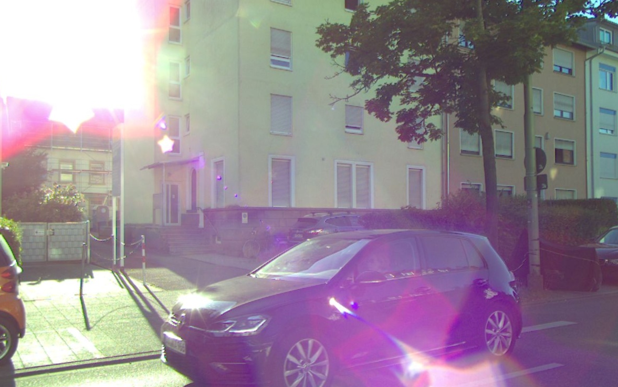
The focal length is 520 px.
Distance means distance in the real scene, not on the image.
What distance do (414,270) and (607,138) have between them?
37.6 metres

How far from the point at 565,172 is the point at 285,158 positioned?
21.2 meters

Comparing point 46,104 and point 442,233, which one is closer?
point 442,233

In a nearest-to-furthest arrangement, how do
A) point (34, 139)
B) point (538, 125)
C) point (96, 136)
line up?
point (538, 125) < point (34, 139) < point (96, 136)

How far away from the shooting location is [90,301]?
945cm

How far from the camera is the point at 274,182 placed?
71.3 ft

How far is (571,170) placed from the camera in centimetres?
3502

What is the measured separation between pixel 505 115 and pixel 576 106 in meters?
7.66

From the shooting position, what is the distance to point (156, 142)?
966 inches

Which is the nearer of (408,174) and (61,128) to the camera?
(408,174)

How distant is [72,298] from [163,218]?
15323 millimetres

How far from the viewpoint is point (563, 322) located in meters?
8.21

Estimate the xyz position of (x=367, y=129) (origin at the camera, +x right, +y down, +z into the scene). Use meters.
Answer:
(2.67, -2.87, 24.81)

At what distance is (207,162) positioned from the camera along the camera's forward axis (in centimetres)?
2254

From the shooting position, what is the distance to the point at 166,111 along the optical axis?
81.8 ft

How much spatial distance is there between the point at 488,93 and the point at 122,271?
10521mm

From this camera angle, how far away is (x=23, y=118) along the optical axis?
46360 mm

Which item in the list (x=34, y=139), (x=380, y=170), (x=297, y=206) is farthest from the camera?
(x=34, y=139)

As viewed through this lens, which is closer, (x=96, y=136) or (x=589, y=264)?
(x=589, y=264)

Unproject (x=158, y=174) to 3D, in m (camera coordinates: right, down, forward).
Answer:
(-7.36, -0.89, 24.50)

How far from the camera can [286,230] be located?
18.7 m

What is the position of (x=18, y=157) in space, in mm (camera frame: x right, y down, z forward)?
(-21521, -2602, 36283)

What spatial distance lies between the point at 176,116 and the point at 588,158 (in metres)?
27.1
